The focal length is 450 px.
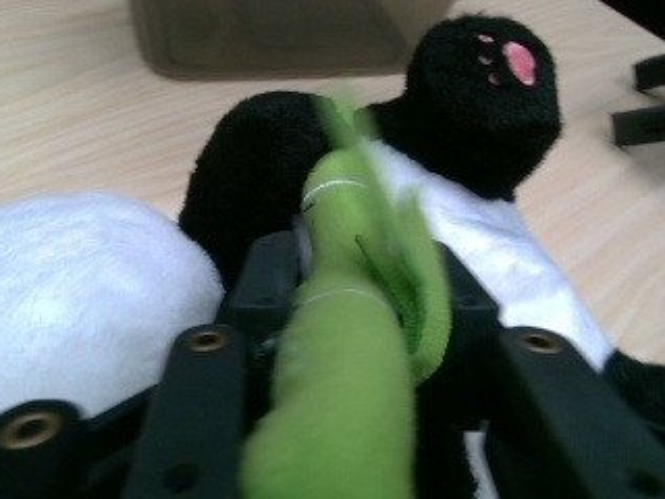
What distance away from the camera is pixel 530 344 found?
7.3 cm

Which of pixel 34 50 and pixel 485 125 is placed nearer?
pixel 485 125

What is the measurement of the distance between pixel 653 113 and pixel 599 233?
0.097 m

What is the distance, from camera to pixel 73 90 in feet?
0.822

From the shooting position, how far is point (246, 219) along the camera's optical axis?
0.435ft

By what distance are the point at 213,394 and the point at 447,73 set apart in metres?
0.115

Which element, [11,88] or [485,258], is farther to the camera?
[11,88]

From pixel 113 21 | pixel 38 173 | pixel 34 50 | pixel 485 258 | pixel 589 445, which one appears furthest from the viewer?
pixel 113 21

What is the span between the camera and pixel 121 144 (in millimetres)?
235

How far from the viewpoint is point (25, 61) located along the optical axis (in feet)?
0.842

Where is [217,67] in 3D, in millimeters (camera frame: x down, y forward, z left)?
(-112, 273, 71)

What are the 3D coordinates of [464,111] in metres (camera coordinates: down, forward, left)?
(-0.040, 0.131, -0.038)

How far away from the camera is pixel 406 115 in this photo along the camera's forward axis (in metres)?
0.145

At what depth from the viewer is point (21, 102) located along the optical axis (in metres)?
0.238

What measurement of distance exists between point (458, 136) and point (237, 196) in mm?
68

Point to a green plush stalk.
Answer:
(358, 312)

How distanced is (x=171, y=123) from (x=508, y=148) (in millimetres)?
189

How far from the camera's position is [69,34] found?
278 mm
